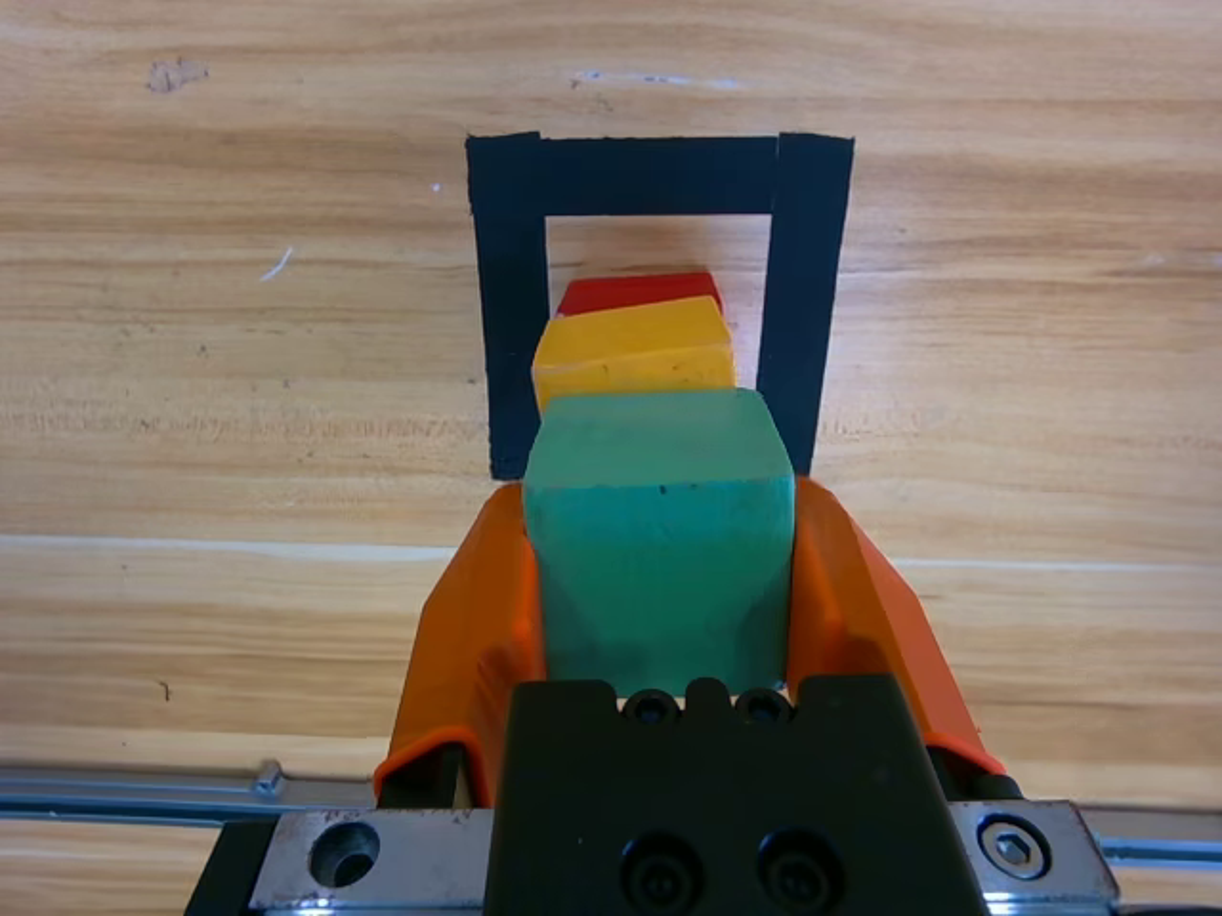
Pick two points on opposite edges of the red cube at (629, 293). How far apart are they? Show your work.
Actual size ≈ 4.1 cm
Edges: (563, 294), (718, 292)
Size in pixels = √((718 − 563)² + (294 − 292)²) = 155 px
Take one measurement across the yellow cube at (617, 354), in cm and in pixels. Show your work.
Actual size ≈ 3.9 cm
Edges: (533, 366), (730, 339)
Size in pixels = √((730 − 533)² + (366 − 339)²) = 199 px
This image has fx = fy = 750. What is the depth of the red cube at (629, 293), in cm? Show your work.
Depth = focal length × actual size / size in pixels = 750 × 4.1 / 155 = 19.8 cm
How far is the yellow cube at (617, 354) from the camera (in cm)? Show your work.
Depth = focal length × actual size / size in pixels = 750 × 3.9 / 199 = 14.7 cm
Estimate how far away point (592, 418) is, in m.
0.137
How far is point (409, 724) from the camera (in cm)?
9.0
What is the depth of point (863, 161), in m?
0.198
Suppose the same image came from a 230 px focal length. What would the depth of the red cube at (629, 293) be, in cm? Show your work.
Depth = focal length × actual size / size in pixels = 230 × 4.1 / 155 = 6.1 cm
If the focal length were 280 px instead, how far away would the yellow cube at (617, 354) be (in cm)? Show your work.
Depth = focal length × actual size / size in pixels = 280 × 3.9 / 199 = 5.5 cm
